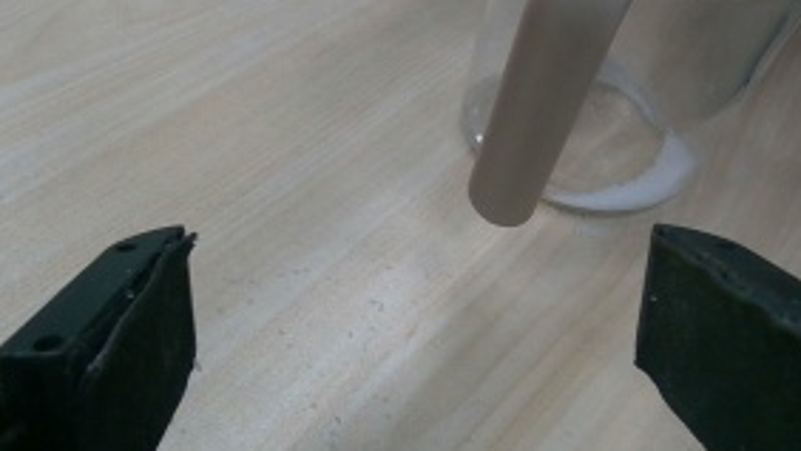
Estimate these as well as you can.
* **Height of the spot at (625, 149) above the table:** 1 inch
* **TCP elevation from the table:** 2 inches
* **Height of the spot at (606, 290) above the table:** 0 inches
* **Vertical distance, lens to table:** 6 inches
